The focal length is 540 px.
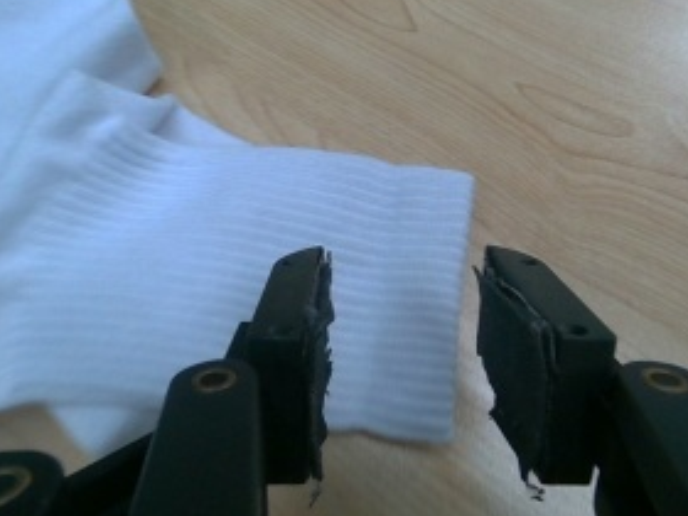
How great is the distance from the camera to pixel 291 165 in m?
0.149

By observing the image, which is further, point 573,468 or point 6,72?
point 6,72

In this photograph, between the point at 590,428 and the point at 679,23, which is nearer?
the point at 590,428

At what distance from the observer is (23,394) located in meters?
0.125

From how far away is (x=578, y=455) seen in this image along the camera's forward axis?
74mm

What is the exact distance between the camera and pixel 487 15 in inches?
6.78

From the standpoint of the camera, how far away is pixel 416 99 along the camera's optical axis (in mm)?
162

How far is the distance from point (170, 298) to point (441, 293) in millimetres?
67

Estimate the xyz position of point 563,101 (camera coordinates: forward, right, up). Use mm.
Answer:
(159, 66, 47)

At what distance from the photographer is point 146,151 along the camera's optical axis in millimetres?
151

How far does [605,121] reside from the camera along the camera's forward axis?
0.156 metres

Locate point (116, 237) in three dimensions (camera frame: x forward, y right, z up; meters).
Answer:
(0.141, -0.059, 0.005)

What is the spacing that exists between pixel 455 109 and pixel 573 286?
62 mm

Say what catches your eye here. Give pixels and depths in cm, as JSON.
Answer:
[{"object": "white sock", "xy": [146, 271], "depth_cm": 13.5}]

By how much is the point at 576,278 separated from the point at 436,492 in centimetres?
6.5

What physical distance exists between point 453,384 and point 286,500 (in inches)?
1.89

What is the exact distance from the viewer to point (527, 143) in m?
0.154

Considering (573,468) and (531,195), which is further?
(531,195)
